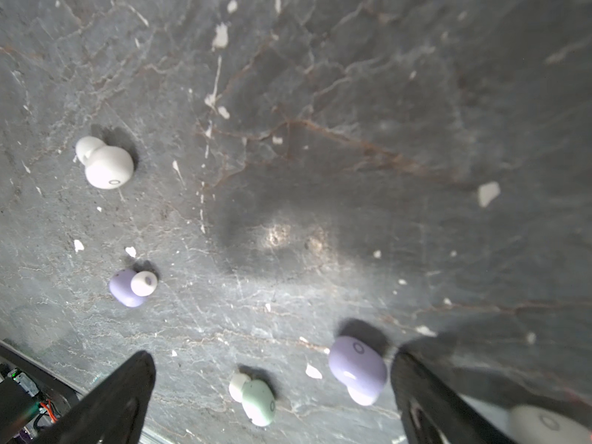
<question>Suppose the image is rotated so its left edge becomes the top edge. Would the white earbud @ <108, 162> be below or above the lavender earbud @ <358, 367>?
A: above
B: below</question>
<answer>A: above</answer>
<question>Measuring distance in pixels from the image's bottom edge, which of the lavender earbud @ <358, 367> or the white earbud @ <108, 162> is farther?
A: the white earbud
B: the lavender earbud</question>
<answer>A: the white earbud</answer>
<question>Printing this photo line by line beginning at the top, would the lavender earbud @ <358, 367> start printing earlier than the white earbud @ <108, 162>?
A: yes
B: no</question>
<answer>B: no</answer>
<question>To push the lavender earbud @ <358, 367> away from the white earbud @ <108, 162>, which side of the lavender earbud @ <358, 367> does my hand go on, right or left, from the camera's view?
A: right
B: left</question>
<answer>B: left</answer>
